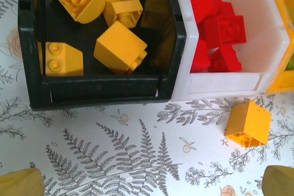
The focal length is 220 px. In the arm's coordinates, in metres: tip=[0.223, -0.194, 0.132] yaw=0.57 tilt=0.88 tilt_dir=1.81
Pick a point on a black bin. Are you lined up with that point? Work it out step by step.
Black bin: pixel (101, 93)
Spot straight below the gripper: (104, 180)
Gap right in the picture: about -0.013 m
Gap up in the picture: about 0.067 m
Picture right, in the arm's axes = (cos(yaw), sin(yaw)) = (cos(0.57), sin(0.57)) = (0.842, 0.540)
Picture up, in the arm's axes = (-sin(yaw), cos(yaw)) = (-0.540, 0.842)
Move = gap right * picture right + gap up * picture up = -0.013 * (0.842, 0.540) + 0.067 * (-0.540, 0.842) = (-0.047, 0.049) m
Target = tip + move = (0.223, -0.194) + (-0.047, 0.049) = (0.176, -0.145) m
Length of the move = sqrt((-0.047)^2 + 0.049^2) = 0.068 m
Lined up (within 0.02 m)? 0.068 >= 0.02, so no
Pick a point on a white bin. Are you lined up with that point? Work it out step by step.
White bin: pixel (220, 82)
Spot straight below the gripper: (104, 180)
Gap right in the picture: about 0.103 m
Gap up in the picture: about 0.090 m
Picture right, in the arm's axes = (cos(yaw), sin(yaw)) = (cos(0.57), sin(0.57)) = (0.842, 0.540)
Picture up, in the arm's axes = (-sin(yaw), cos(yaw)) = (-0.540, 0.842)
Move = gap right * picture right + gap up * picture up = 0.103 * (0.842, 0.540) + 0.090 * (-0.540, 0.842) = (0.038, 0.131) m
Target = tip + move = (0.223, -0.194) + (0.038, 0.131) = (0.261, -0.063) m
Length of the move = sqrt(0.038^2 + 0.131^2) = 0.136 m
Lined up (within 0.02 m)? 0.136 >= 0.02, so no
